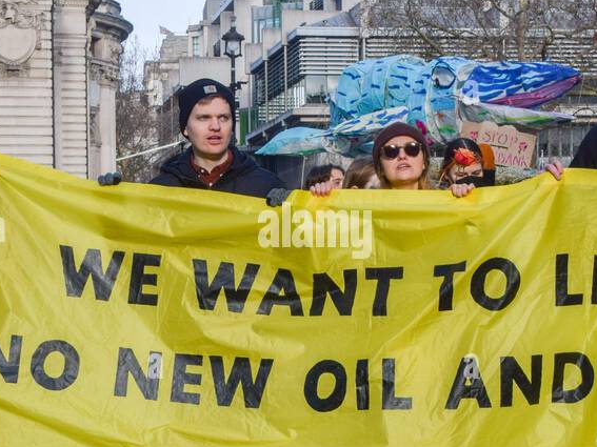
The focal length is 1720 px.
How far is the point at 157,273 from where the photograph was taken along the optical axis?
730cm

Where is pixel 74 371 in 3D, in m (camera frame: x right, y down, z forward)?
(-0.93, 0.62, 7.12)

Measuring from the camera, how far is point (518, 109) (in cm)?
2324

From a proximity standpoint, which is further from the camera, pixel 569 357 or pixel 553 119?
pixel 553 119

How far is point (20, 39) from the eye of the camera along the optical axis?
71588mm

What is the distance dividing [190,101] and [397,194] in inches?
39.9

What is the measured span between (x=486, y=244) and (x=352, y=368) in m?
0.78

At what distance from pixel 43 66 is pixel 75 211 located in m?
65.6

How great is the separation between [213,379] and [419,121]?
16.2 metres

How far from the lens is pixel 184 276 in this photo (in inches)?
287

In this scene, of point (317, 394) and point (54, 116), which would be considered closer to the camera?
point (317, 394)

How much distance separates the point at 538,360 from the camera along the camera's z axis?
7.13m

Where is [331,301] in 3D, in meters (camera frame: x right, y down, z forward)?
(0.14, 0.33, 7.27)

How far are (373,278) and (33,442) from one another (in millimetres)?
1572

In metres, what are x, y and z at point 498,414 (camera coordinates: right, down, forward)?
(0.82, 0.79, 7.05)

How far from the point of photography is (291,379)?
7159 millimetres

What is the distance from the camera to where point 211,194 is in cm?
733

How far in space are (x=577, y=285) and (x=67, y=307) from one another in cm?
215

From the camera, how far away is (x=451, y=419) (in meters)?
7.05

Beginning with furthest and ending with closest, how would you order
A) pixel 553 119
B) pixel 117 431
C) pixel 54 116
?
pixel 54 116 > pixel 553 119 > pixel 117 431

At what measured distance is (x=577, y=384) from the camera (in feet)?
23.3

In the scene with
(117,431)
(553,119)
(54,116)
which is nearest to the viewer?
(117,431)

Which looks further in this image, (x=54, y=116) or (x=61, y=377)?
(x=54, y=116)
